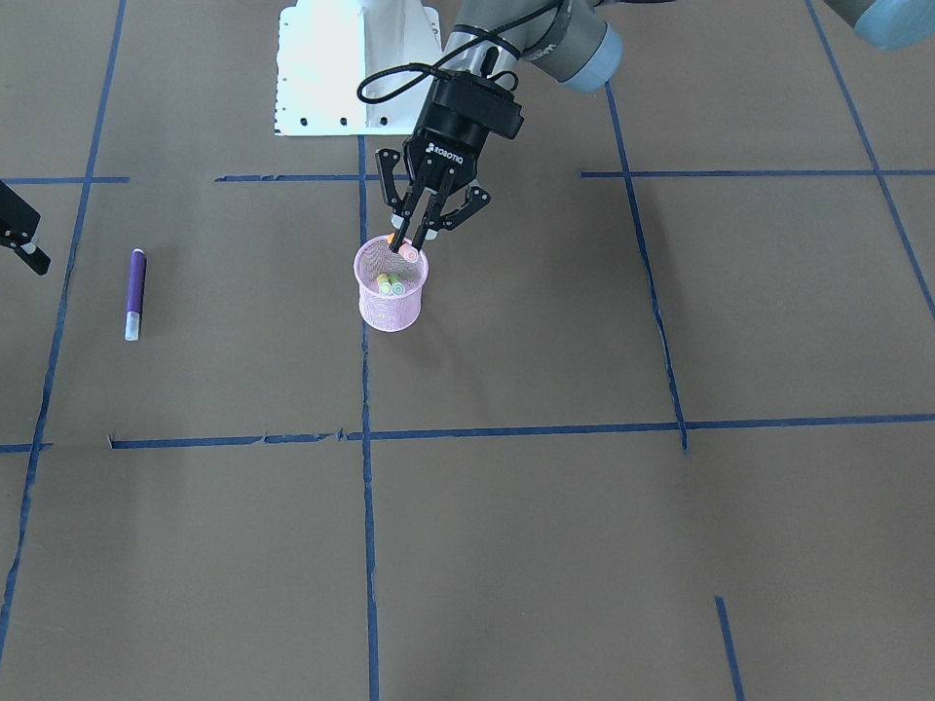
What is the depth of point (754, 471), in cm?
84.0
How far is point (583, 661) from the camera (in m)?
0.739
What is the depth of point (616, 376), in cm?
88.3
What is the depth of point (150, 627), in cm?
73.6
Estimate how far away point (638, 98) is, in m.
1.079
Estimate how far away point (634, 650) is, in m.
0.748
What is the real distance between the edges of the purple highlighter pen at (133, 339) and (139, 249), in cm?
12.9
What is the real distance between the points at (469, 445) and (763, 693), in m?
0.416
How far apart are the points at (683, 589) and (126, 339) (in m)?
0.749
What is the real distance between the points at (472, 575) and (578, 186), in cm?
58.8
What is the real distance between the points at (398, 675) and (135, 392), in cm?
46.3
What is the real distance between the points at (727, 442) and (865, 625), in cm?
24.5
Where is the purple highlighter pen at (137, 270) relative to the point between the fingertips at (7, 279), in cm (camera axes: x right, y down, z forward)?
3.5, -3.9, 23.3
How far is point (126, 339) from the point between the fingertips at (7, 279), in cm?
20.9
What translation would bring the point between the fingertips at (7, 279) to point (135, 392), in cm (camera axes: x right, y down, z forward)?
5.8, 12.3, 17.2
